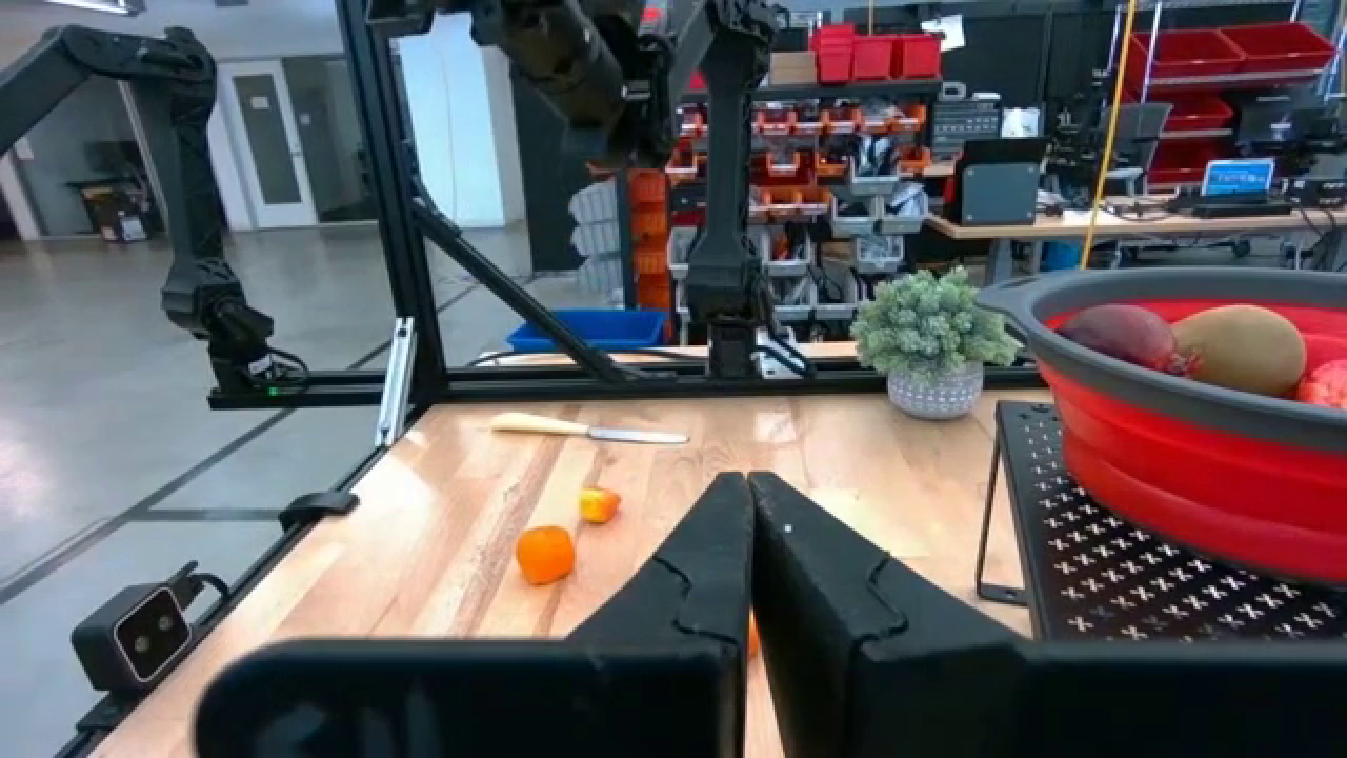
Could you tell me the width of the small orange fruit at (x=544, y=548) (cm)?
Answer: 4.0
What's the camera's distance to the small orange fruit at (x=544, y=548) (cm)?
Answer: 48.3
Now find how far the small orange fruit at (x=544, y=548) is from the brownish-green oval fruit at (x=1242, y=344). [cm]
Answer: 41.0
